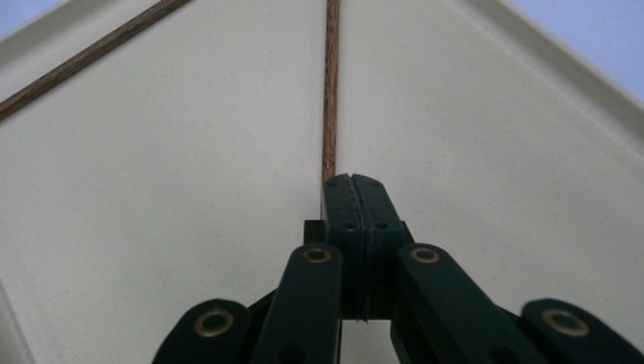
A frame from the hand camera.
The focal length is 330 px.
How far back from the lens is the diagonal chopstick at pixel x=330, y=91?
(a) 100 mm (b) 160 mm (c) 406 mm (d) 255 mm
(b) 160 mm
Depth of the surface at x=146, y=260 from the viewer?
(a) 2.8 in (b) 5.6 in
(b) 5.6 in
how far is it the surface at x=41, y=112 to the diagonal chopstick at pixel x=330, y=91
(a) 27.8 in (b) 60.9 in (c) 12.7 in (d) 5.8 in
(d) 5.8 in
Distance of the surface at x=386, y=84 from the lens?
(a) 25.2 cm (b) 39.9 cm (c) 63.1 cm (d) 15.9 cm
(d) 15.9 cm
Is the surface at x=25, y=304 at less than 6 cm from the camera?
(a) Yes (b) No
(b) No
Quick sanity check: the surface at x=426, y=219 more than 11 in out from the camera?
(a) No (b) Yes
(a) No
